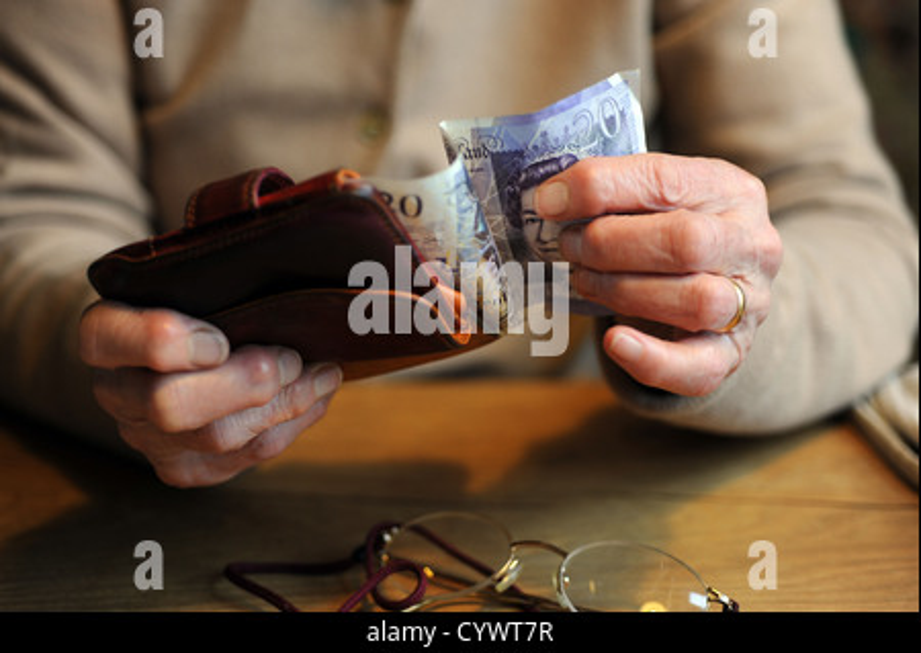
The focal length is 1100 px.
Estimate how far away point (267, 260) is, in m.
0.375
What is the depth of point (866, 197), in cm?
58.2
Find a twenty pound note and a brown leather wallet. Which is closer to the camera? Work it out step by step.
Twenty pound note: at (506, 187), depth ≈ 42.0 cm
Brown leather wallet: at (285, 271), depth ≈ 38.0 cm
Comparison: 38.0 < 42.0
Closer to the camera: brown leather wallet
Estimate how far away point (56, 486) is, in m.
0.516
